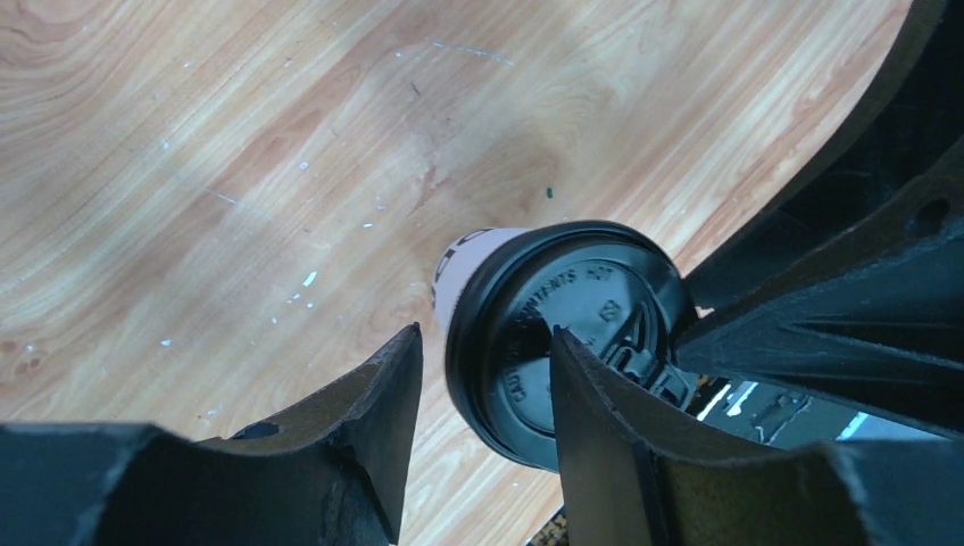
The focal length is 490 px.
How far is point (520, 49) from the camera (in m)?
0.250
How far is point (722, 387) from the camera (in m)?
0.339
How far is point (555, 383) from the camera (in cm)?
12.6
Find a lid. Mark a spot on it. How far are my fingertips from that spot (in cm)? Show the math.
Where the fingertips would meet: pixel (486, 335), depth ≈ 14.9 cm
Lid: pixel (580, 278), depth ≈ 15.2 cm
Forward = object depth − fingertip depth = 15.2 − 14.9 = 0.3 cm
Right of the fingertips ≈ 2.9 cm
Down from the fingertips ≈ -1.7 cm
Total distance = √(forward² + right² + down²) = √(0.3² + 2.9² + (-1.7)²) = 3.4 cm
